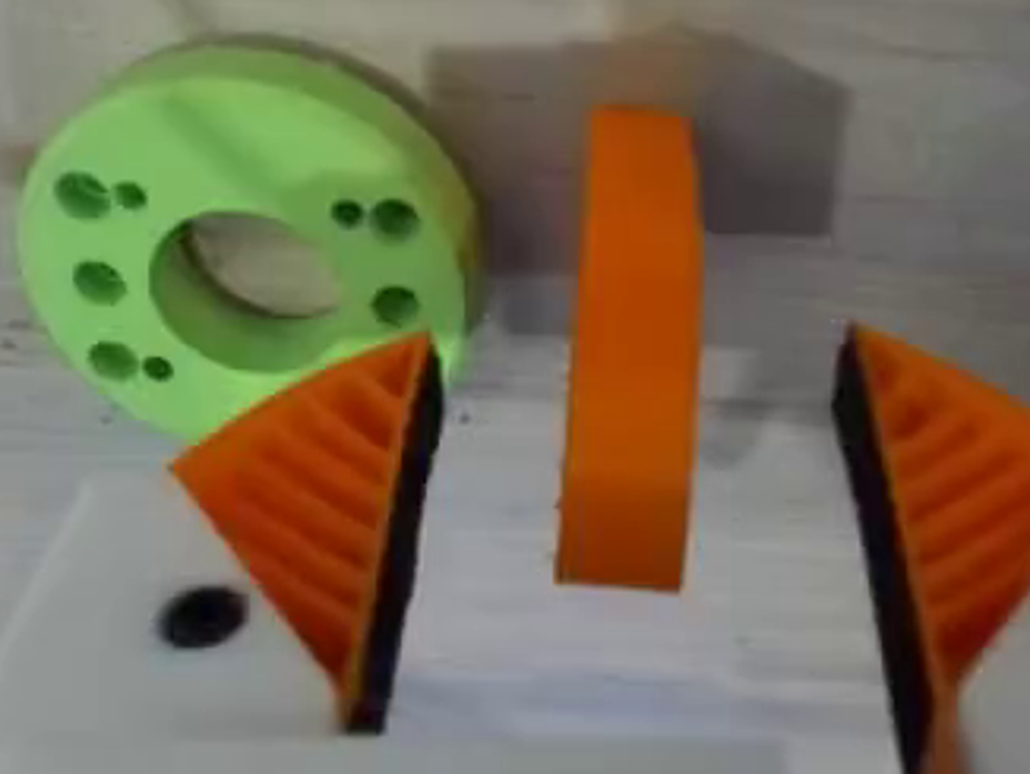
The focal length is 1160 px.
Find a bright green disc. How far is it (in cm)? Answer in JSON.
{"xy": [229, 127], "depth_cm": 20.6}
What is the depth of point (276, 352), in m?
0.24
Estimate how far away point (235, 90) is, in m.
0.20
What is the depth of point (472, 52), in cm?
21.9
